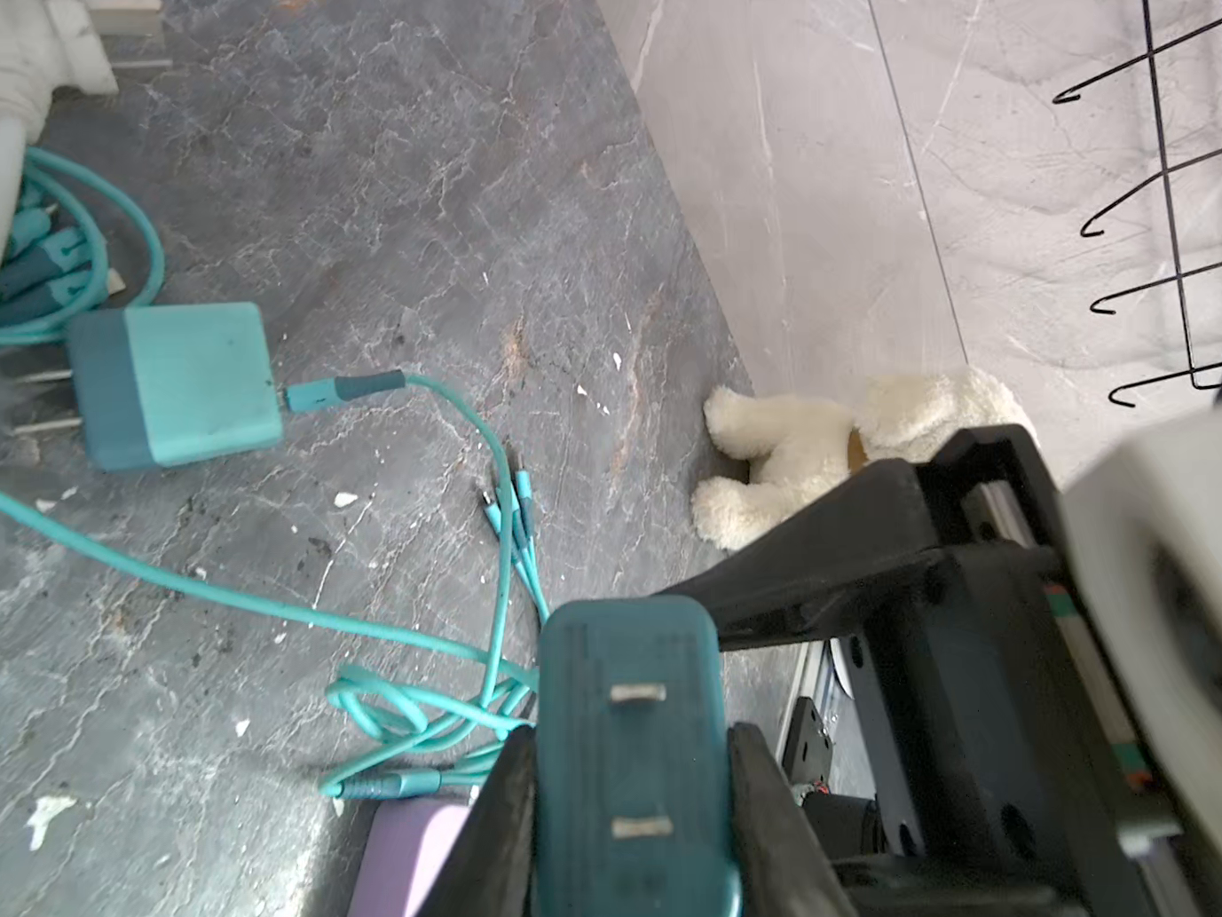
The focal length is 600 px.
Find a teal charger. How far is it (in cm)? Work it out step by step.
Pixel: (635, 890)
Opposite edges: (538, 779), (729, 777)
Size in pixels = √((729 - 538)² + (779 - 777)²) = 191 px
Real size ≈ 2.5 cm
Depth = focal length · real size / size in pixels = 600 · 2.5 / 191 = 7.9 cm
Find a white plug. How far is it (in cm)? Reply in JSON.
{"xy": [38, 25], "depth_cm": 16.5}
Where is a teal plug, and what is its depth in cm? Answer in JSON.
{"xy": [169, 366], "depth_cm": 17.0}
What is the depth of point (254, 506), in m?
0.208
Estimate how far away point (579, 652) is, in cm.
8.5
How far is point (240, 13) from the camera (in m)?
0.235
